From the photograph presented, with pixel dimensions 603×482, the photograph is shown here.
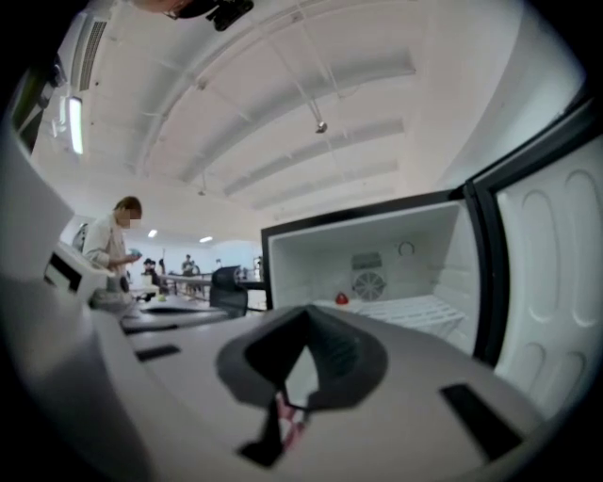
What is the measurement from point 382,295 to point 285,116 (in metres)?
2.950

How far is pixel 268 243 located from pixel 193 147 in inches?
138.23

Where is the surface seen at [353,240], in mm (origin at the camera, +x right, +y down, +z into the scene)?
(120, 7, 334)

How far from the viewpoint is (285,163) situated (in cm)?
324.6

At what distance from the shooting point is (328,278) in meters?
0.437

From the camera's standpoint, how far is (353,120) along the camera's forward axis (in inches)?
88.43

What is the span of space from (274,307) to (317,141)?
3.386 metres

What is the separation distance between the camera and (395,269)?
14.26 inches

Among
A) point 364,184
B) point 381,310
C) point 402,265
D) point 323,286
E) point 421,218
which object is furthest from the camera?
point 364,184

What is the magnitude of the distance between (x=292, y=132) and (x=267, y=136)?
0.527 metres

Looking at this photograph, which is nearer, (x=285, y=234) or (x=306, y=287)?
(x=285, y=234)

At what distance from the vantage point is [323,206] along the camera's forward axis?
492.8 centimetres

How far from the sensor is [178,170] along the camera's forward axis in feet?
8.687

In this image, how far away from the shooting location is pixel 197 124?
178.6 centimetres

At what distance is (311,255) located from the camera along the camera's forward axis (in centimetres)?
44.3

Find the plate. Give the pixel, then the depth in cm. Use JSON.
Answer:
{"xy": [341, 300], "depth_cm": 36.8}

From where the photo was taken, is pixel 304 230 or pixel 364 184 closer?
pixel 304 230

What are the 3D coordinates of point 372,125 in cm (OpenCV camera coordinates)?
(143.7, -236.8, 236.0)
